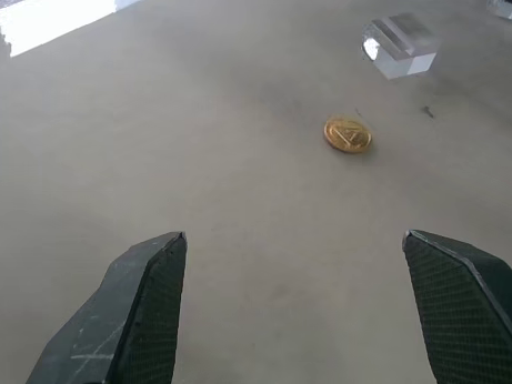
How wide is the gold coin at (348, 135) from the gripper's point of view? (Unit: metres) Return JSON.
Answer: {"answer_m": 0.023}
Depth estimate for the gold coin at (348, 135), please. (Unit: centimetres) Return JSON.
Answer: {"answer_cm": 20.9}
